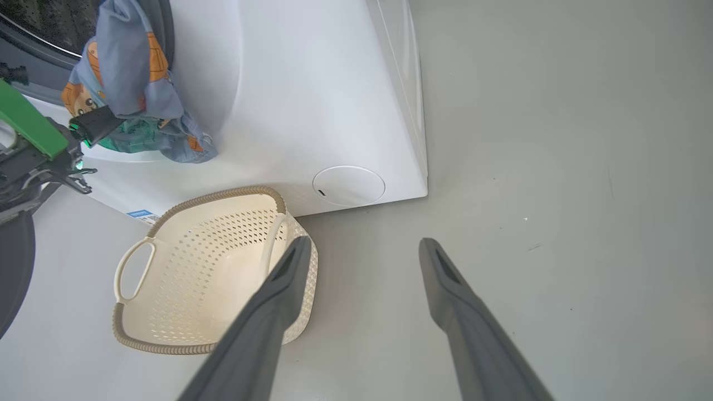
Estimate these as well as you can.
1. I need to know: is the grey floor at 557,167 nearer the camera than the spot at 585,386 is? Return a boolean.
false
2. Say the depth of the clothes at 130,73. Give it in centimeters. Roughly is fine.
It's 22 centimeters away.
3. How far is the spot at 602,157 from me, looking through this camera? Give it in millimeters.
Around 357 millimeters.
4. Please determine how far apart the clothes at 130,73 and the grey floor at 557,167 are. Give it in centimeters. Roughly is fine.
I get 50 centimeters.
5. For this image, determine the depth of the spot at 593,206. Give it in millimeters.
I'd say 332 millimeters.
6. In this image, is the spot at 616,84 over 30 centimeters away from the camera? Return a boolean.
true
